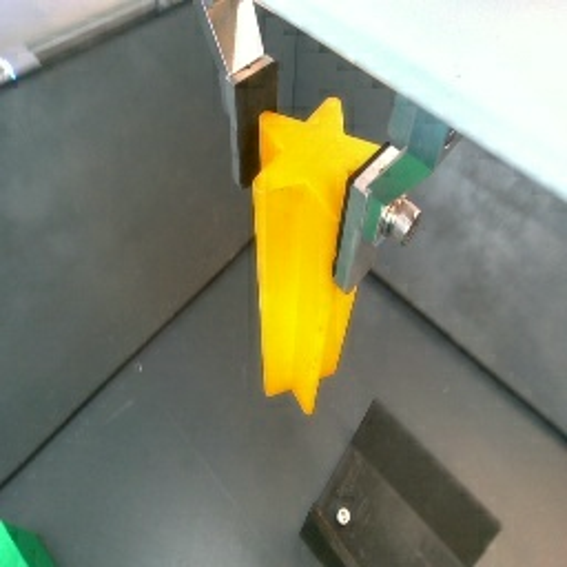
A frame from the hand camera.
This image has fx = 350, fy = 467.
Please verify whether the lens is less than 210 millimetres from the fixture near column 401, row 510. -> no
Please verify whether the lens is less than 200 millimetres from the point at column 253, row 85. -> yes
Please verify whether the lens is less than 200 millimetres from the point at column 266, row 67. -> yes
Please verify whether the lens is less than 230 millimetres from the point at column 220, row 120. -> no
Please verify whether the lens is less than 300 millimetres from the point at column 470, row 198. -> no
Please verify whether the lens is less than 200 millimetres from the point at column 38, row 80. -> no
